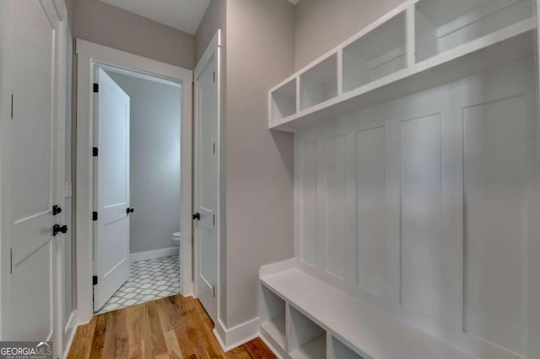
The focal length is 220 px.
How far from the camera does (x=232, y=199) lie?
1.60 metres

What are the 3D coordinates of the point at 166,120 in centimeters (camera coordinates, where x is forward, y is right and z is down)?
(351, -167, -96)

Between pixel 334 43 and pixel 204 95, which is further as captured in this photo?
pixel 204 95

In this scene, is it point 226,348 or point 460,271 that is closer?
point 460,271

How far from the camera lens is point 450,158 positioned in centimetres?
100

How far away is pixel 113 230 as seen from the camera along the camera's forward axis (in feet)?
7.37

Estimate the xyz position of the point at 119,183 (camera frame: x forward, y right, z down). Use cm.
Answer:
(237, -164, 5)

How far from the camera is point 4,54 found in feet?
2.67

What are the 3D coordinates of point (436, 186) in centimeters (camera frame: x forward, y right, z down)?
(105, 81, 3)

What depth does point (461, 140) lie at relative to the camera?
97 cm

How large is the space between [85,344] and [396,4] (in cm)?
302

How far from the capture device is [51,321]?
1288 millimetres

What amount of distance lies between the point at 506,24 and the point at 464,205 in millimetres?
721

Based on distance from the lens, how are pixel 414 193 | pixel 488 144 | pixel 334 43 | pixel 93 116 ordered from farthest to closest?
pixel 93 116 → pixel 334 43 → pixel 414 193 → pixel 488 144

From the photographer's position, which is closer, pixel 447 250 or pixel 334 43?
pixel 447 250

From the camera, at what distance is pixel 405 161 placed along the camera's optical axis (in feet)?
3.83

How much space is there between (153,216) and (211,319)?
7.00 feet

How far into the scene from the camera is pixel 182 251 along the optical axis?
2291 millimetres

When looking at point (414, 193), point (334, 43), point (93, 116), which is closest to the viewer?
point (414, 193)

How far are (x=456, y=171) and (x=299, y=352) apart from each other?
4.57 feet

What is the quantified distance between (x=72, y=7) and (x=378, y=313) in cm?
316

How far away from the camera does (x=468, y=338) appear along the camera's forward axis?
94cm

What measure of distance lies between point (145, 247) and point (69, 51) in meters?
2.64
